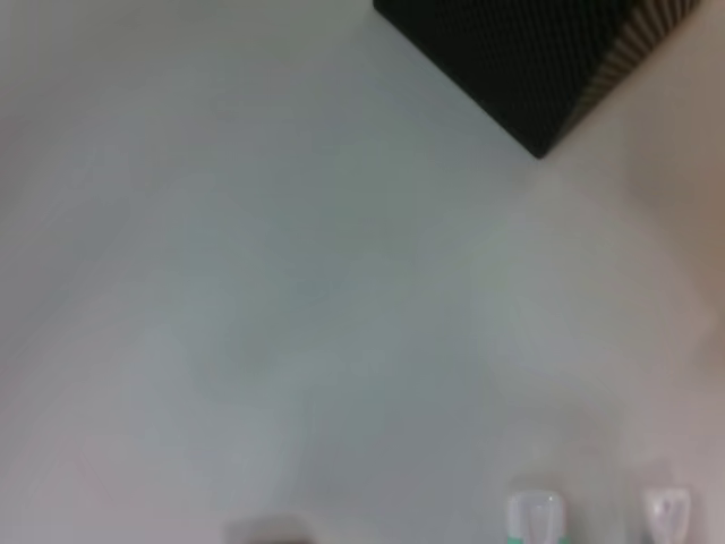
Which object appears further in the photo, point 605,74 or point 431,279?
point 431,279

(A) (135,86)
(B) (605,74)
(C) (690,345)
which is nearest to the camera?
(B) (605,74)

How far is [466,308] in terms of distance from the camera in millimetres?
201

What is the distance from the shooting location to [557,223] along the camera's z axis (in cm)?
20.2

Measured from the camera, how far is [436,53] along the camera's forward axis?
0.662 feet

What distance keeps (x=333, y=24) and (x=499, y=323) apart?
0.345 ft

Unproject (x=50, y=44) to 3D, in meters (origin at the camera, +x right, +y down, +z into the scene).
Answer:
(-0.102, -0.073, 0.220)

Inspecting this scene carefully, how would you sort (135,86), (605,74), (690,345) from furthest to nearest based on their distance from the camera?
(135,86) > (690,345) > (605,74)

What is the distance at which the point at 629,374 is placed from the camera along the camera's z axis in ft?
0.642

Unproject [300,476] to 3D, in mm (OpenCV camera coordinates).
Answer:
(-20, 58, 198)

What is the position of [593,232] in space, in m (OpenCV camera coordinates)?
(0.065, -0.012, 0.201)

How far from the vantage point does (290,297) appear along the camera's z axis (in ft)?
0.671

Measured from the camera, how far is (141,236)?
21.0 centimetres

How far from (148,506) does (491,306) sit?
11.4cm

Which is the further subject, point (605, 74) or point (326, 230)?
point (326, 230)

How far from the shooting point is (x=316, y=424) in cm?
19.9

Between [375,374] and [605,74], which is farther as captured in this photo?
[375,374]

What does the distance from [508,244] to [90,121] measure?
134 mm

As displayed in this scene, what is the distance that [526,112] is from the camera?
0.609 ft

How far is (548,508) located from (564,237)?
0.252 feet

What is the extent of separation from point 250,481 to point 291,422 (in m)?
0.020

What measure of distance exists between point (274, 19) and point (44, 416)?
0.139 metres

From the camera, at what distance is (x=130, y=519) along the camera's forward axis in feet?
0.654
